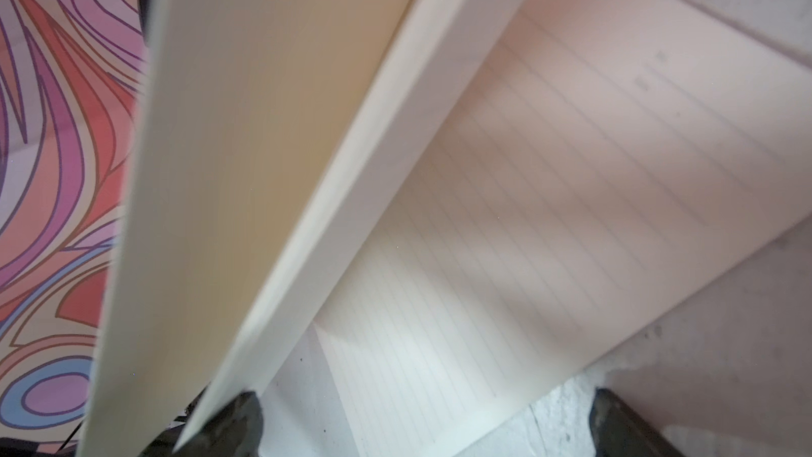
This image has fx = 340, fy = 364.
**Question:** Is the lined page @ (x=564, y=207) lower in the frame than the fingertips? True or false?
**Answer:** False.

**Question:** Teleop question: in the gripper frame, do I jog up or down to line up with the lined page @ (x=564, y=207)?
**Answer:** Up.

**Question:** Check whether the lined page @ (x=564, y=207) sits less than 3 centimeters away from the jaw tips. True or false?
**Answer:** False.

